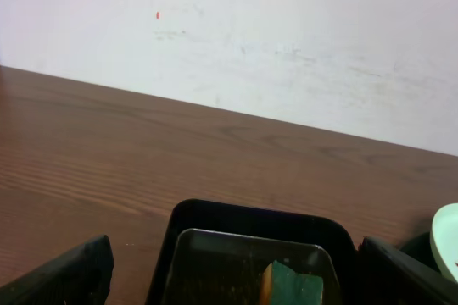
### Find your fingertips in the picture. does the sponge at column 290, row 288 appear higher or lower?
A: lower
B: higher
A

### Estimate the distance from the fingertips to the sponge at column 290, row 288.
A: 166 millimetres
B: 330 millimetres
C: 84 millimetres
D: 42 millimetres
A

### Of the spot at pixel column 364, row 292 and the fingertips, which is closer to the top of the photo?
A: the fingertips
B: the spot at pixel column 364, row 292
A

